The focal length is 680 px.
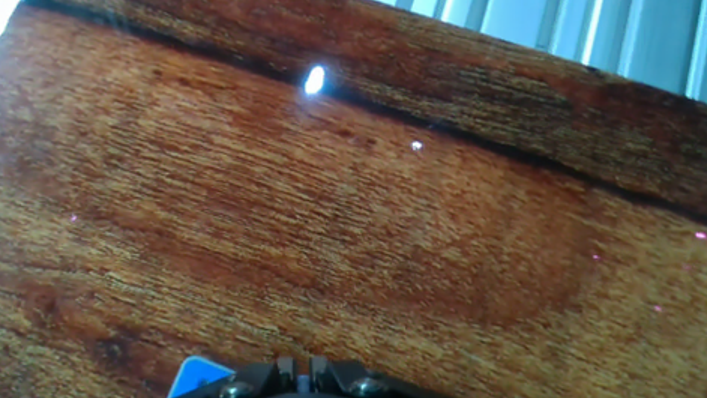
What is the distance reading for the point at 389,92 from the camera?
36.2 centimetres

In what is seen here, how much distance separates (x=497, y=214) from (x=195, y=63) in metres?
0.18

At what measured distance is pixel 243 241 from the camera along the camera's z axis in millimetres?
337

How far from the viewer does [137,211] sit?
335 millimetres

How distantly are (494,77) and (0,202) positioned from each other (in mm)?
264

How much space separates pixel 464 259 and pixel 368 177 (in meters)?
0.06

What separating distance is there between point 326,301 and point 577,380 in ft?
0.41

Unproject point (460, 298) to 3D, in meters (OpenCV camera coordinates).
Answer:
(0.053, 0.049, 0.341)

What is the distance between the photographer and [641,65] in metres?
0.38

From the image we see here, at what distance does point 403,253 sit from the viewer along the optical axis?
0.34 meters

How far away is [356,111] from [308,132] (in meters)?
0.03

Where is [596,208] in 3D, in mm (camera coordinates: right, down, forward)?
(125, 4, 358)

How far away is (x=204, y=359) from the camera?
29.1 centimetres

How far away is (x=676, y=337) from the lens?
34.6cm

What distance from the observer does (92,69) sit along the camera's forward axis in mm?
350

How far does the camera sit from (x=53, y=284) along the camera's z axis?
32.4cm

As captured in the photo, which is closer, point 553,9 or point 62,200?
point 62,200

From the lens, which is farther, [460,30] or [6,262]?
[460,30]

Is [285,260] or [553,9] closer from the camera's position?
[285,260]

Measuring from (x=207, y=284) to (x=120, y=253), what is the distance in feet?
0.15

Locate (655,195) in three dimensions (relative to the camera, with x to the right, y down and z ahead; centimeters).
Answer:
(15.5, -0.2, 36.2)
